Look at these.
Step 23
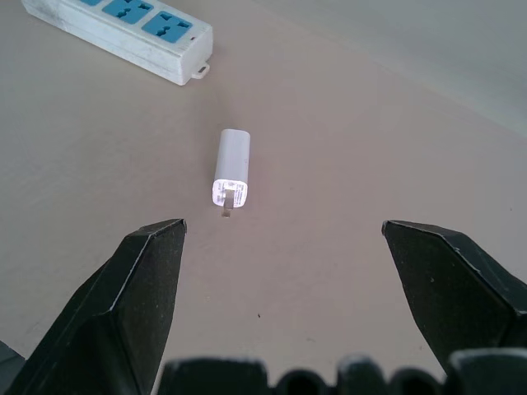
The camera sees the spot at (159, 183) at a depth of 0.264 m.
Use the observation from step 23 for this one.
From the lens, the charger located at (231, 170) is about 0.245 m away.
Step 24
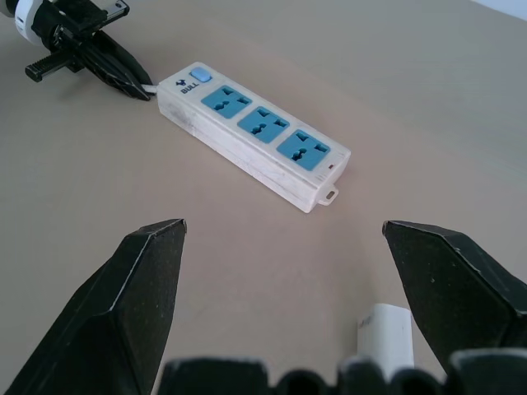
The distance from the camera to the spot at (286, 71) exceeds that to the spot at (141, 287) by 0.324 m.
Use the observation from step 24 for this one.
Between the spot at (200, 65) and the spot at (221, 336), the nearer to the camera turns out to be the spot at (221, 336).
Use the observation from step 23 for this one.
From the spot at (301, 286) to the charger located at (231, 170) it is 0.103 m.
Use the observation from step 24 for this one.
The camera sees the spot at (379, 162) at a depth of 0.333 m.
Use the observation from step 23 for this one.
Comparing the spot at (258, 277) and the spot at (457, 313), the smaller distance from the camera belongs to the spot at (457, 313).
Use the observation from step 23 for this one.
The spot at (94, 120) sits 0.278 m from the camera.
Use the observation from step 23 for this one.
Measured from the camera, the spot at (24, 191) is 0.240 m away.
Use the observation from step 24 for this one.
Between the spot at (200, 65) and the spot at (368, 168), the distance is 0.192 m.
